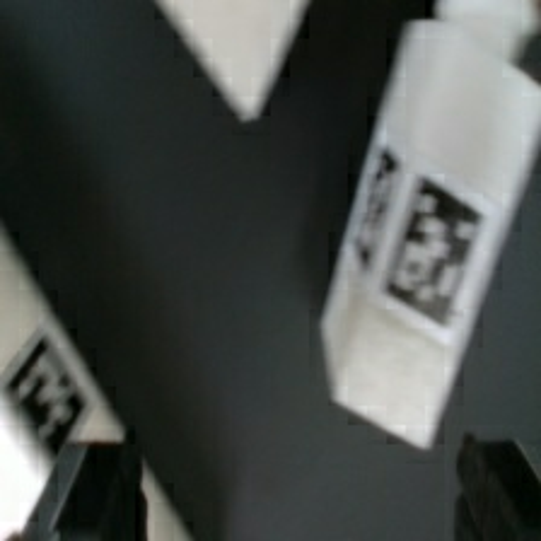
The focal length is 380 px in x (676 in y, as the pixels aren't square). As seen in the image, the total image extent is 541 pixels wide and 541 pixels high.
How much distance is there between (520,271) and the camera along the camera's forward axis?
140 mm

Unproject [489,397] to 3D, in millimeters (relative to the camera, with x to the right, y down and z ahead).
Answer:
(84, 29, 149)

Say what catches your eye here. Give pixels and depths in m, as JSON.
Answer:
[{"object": "leg", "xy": [416, 230], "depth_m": 0.105}]

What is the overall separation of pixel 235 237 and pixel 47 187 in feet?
0.211

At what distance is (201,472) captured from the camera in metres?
0.149

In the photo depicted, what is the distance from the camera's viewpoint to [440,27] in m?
0.098

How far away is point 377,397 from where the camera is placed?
0.114 m

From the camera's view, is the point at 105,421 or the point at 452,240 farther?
the point at 105,421

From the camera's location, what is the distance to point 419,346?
0.111 m

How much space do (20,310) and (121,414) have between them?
40 millimetres

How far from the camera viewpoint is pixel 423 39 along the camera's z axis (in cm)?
10.6

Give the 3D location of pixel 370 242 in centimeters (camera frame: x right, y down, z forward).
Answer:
(2.9, -0.4, 11.4)

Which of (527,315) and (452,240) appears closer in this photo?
(452,240)

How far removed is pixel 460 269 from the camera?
0.351ft

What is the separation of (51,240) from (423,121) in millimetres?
122

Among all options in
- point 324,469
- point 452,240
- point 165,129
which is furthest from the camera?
point 324,469

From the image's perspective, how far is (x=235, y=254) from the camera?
0.134 m

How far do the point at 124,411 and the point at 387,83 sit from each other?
0.116 metres
